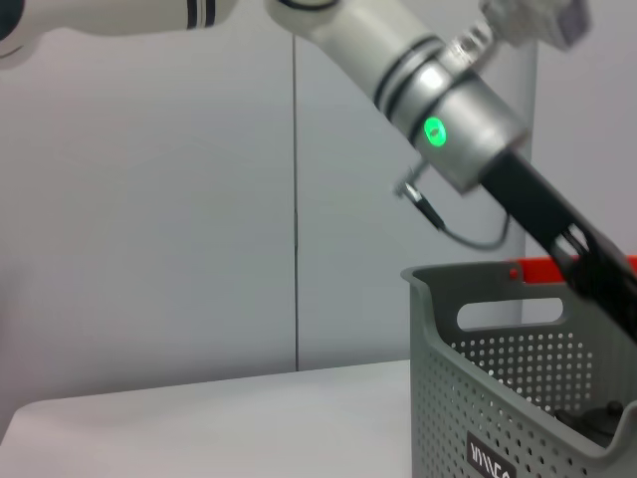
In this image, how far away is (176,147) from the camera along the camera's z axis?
2.493 ft

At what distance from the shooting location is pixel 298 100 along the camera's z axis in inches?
31.01

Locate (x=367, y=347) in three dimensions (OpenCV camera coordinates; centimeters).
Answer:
(6.3, 15.3, 87.6)

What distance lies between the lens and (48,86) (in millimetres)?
709

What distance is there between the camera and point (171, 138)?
0.756m

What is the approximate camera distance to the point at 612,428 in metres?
0.529

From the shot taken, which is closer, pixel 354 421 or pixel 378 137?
pixel 354 421

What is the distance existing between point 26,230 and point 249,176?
0.275 metres

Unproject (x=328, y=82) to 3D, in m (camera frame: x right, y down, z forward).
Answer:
(0.006, -0.210, 0.793)

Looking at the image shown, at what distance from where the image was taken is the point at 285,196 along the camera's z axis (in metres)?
0.808

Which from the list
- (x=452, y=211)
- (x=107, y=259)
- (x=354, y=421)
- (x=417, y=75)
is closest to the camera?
(x=417, y=75)

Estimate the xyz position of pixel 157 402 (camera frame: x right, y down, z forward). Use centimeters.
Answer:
(-19.5, 18.9, 71.1)

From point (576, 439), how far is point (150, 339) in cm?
60.5

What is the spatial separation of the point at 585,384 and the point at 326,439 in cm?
25.9

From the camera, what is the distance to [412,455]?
509 millimetres

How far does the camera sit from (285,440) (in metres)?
0.619

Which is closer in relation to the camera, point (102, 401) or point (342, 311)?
point (102, 401)

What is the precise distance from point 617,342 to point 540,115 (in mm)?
371

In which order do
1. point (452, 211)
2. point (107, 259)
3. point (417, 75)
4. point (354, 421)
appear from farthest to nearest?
1. point (452, 211)
2. point (107, 259)
3. point (354, 421)
4. point (417, 75)

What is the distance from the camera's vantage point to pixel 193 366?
810 mm

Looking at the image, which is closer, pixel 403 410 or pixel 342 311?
pixel 403 410

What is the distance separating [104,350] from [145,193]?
0.677 ft

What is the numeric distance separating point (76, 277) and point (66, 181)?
0.118m
